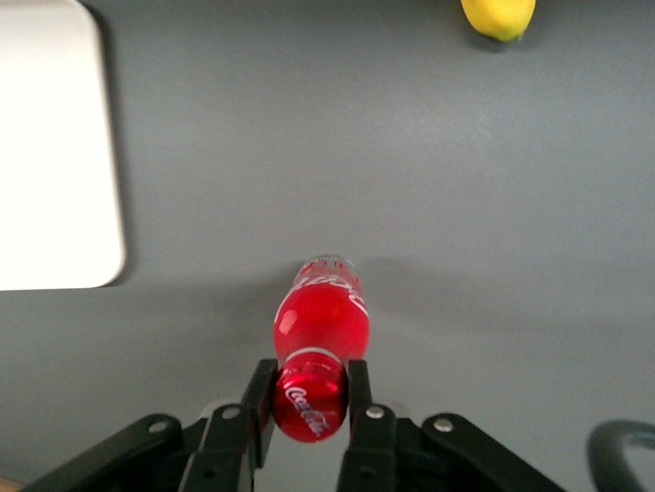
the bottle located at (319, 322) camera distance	19.0 cm
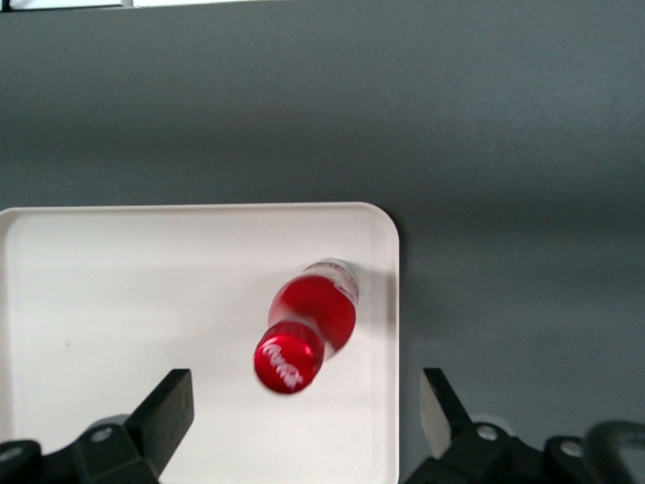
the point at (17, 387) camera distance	36.9 cm
